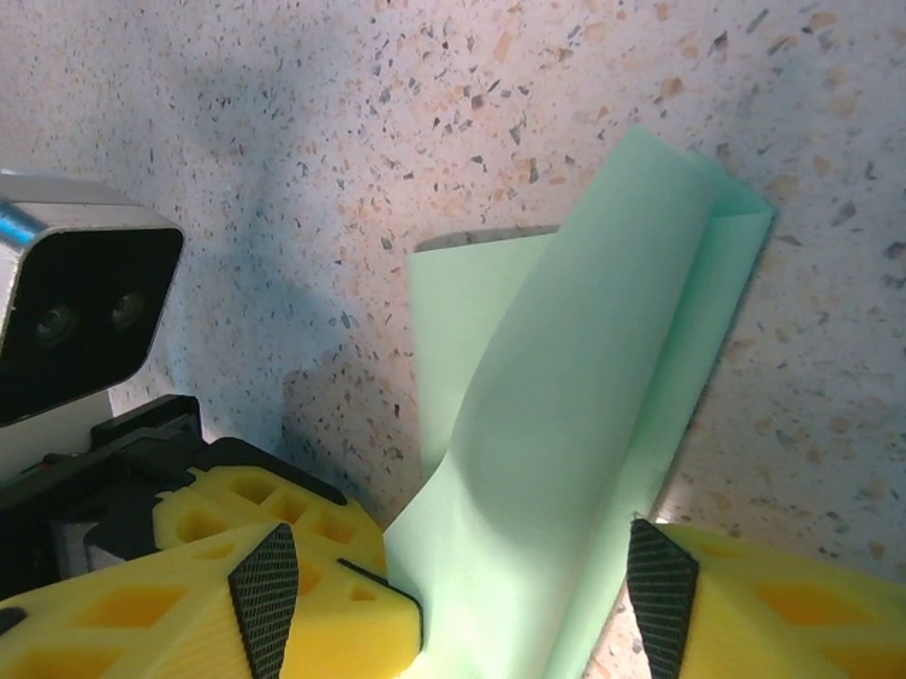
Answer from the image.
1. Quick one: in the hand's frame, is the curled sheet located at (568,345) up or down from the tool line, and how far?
Shift 3.1 cm up to line up.
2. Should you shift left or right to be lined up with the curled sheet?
I'm going with right.
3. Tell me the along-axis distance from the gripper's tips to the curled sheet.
Around 1.5 cm forward.
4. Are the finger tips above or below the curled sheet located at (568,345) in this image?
The finger tips appear below the curled sheet located at (568,345) in the image.
